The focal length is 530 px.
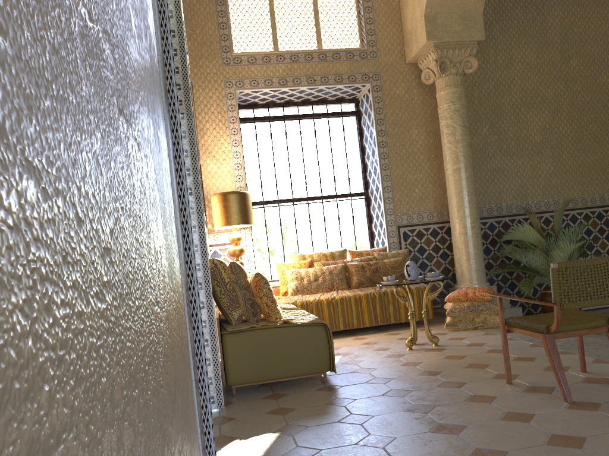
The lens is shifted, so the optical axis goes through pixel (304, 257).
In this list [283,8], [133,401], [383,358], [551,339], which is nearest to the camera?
[133,401]

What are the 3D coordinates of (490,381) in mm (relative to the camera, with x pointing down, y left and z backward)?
(1286, -1929, -5449)

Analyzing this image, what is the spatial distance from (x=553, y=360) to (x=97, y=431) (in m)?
4.85

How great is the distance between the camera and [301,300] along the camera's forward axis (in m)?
9.44

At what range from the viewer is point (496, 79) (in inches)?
452

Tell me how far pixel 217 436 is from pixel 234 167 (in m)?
6.83

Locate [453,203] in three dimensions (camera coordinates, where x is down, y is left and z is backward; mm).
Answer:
(-1074, -2959, -10459)

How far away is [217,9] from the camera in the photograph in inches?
414

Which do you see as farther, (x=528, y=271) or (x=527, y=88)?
(x=527, y=88)

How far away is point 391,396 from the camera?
527cm

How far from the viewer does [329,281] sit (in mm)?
9970

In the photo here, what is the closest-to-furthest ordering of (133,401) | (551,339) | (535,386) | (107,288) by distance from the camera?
(107,288) < (133,401) < (551,339) < (535,386)

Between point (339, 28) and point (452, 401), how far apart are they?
29.2 feet

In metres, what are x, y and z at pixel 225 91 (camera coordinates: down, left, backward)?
(-3.31, 1.57, -10.52)

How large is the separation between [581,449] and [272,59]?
9.26m

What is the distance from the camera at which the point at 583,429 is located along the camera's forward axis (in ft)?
12.7

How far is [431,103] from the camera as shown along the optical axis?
11.2 metres

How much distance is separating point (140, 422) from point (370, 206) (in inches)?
450

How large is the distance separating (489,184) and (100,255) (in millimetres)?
11744

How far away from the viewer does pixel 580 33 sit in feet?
38.9

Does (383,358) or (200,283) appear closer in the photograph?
(200,283)

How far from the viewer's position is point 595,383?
4994 millimetres

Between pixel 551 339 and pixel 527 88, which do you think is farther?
pixel 527 88
